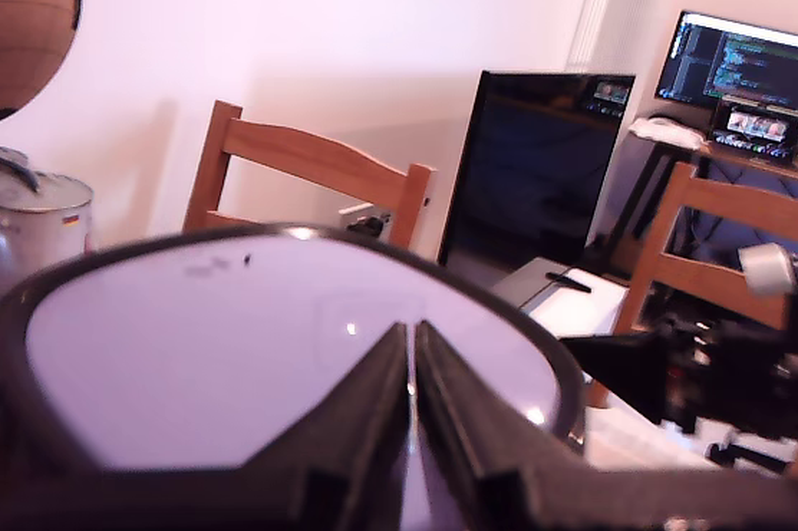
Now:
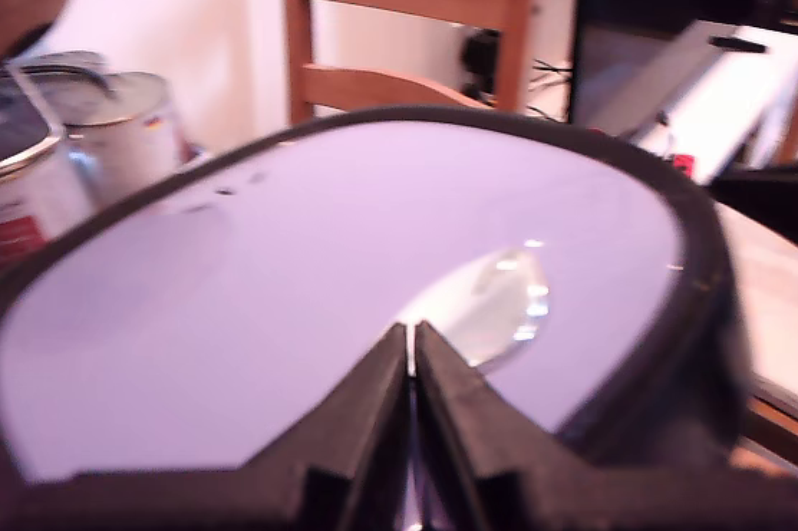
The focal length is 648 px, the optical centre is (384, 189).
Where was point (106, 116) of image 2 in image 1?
[28, 205]
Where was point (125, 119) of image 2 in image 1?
[46, 211]
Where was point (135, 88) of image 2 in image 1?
[59, 187]
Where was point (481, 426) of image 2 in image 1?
on the gripper
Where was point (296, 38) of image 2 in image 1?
[209, 185]
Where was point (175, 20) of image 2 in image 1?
[100, 144]
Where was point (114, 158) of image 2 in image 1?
[23, 244]
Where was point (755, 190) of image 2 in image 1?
[591, 350]
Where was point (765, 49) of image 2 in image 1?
[591, 291]
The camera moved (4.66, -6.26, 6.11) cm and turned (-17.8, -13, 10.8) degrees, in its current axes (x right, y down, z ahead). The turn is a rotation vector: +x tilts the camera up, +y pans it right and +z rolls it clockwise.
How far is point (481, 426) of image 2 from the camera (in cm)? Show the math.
Same point in image 1: it moves with the camera, so can't triangulate
Depth ≈ 8.8 cm
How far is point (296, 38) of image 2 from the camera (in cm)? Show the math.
Same point in image 1: (209, 185)
Lens distortion: small
Without the rotation = (209, 185) rotated by (17.8, 13, -10.8) degrees = (339, 1)
Parallax in x = 339 − 296 = 43 px
Pixels from centre = 339 − 384 = -45 px
Depth = (focal length × move right − pixels from centre × move ahead) / parallax = (648 × 4.66 − (-45) × 6.11) / 43 = (3019.68 − (-274.95)) / 43 = 3294.63 / 43 = 76.6 cm
